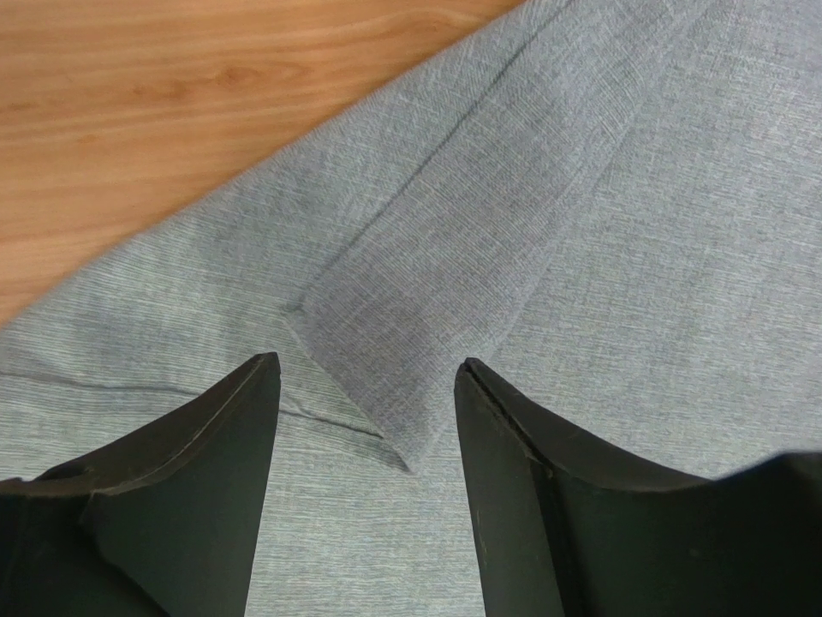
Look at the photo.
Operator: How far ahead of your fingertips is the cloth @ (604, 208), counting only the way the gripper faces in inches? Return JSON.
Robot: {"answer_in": 3.0}
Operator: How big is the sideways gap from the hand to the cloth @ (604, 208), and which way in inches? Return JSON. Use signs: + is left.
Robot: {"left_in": -3.5}
